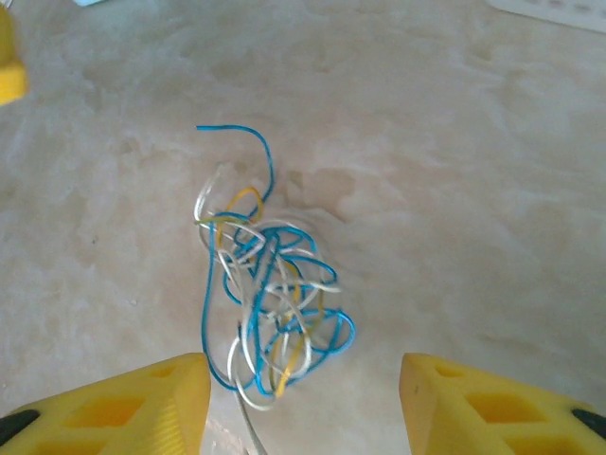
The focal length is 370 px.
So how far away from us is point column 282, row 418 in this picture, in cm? Point column 282, row 418 sits about 17.3cm away.
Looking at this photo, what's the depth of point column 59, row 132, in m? About 0.289m from the camera.
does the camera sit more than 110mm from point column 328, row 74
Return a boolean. true
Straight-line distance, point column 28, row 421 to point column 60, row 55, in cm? They're about 35.6cm apart.
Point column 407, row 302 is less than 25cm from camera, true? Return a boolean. true
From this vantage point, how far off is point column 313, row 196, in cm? I'd estimate 20.0cm.
